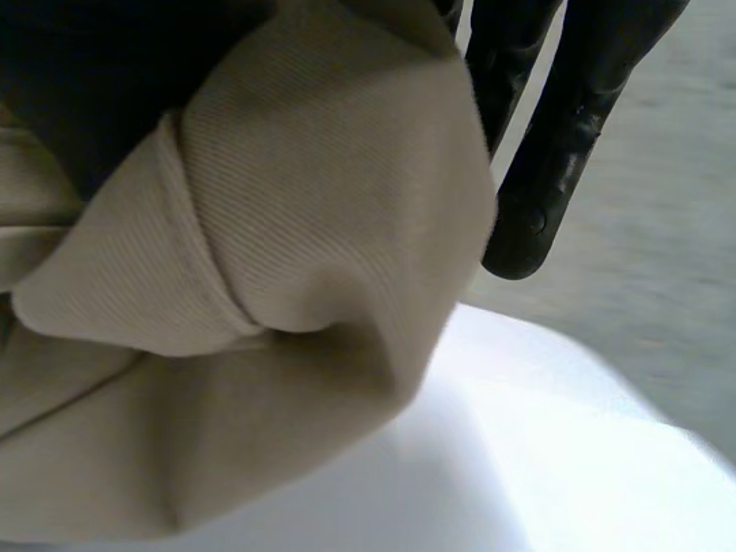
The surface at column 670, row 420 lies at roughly 528 mm from the camera.
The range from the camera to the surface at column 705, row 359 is 513 mm.
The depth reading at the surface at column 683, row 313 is 500 mm.
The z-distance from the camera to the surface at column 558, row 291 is 492 mm.
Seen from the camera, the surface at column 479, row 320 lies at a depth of 452 mm.
